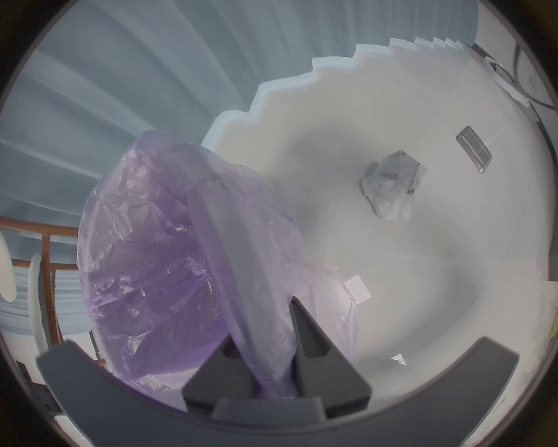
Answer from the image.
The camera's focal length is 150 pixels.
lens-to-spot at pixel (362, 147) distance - 28 cm
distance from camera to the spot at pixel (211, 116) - 39 cm
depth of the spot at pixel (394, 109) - 26 cm
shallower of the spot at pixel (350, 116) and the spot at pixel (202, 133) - the spot at pixel (350, 116)
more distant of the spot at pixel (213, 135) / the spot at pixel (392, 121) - the spot at pixel (213, 135)
